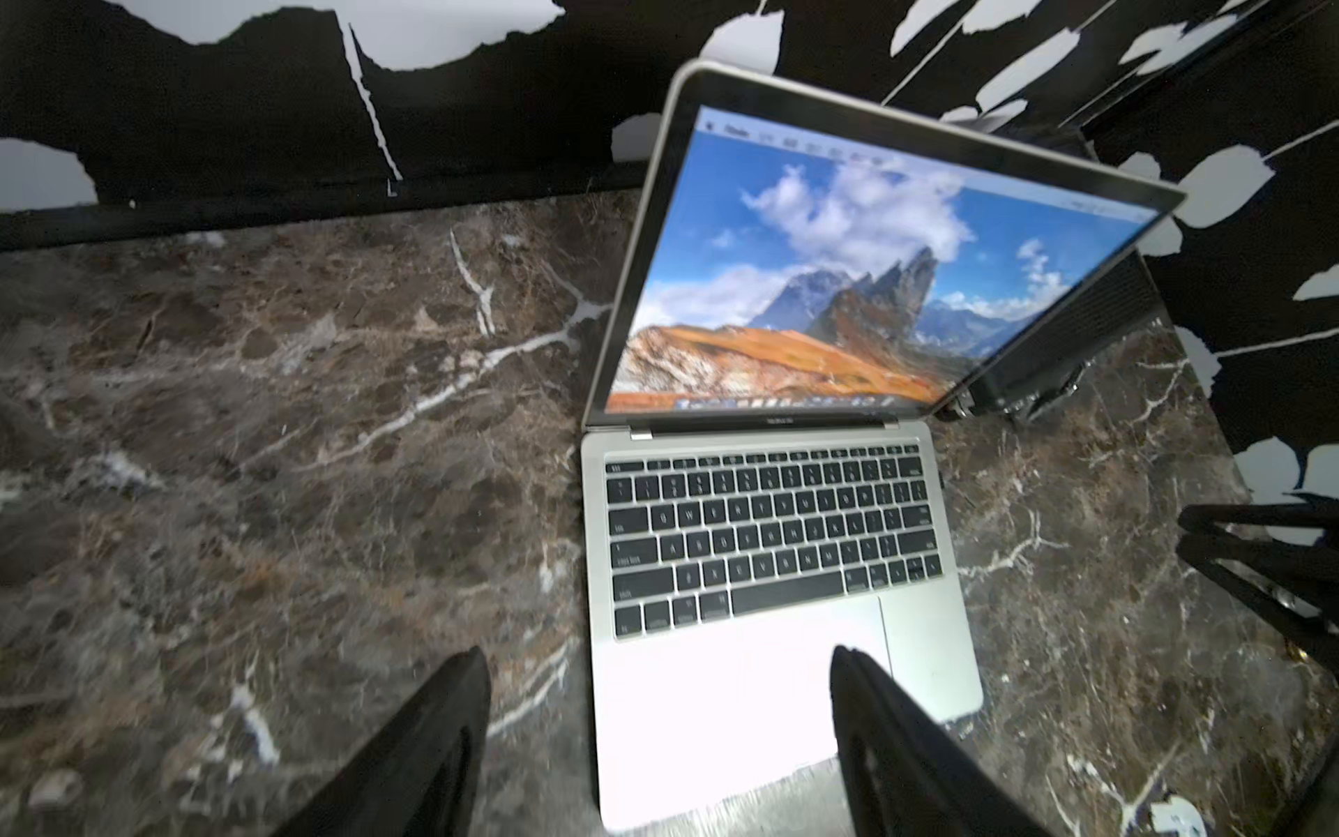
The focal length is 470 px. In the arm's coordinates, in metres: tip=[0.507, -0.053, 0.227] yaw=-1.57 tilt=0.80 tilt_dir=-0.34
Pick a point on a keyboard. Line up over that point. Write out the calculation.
Keyboard: at (741, 533)
Going straight down, the gripper lands at: (547, 591)
Error right in the picture ≈ 0.132 m
Error up in the picture ≈ 0.033 m
Picture right, in the arm's axes = (cos(yaw), sin(yaw)) = (cos(-1.57), sin(-1.57)) = (0.001, -1.000)
Picture up, in the arm's axes = (-sin(yaw), cos(yaw)) = (1.000, 0.001)
Move = error right * picture right + error up * picture up = 0.132 * (0.001, -1.000) + 0.033 * (1.000, 0.001) = (0.033, -0.132) m
Goal = tip + move = (0.507, -0.053) + (0.033, -0.132) = (0.540, -0.185) m
Distance to move = sqrt(0.033^2 + (-0.132)^2) = 0.136 m
Lined up to begin with (within 0.02 m)? 0.136 >= 0.02, so no
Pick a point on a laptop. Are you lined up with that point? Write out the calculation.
Laptop: at (858, 242)
Going straight down, the gripper lands at: (547, 591)
Error right in the picture ≈ 0.122 m
Error up in the picture ≈ 0.155 m
Picture right, in the arm's axes = (cos(yaw), sin(yaw)) = (cos(-1.57), sin(-1.57)) = (0.001, -1.000)
Picture up, in the arm's axes = (-sin(yaw), cos(yaw)) = (1.000, 0.001)
Move = error right * picture right + error up * picture up = 0.122 * (0.001, -1.000) + 0.155 * (1.000, 0.001) = (0.155, -0.122) m
Goal = tip + move = (0.507, -0.053) + (0.155, -0.122) = (0.662, -0.175) m
Distance to move = sqrt(0.155^2 + (-0.122)^2) = 0.197 m
Lined up (within 0.02 m)? 0.197 >= 0.02, so no
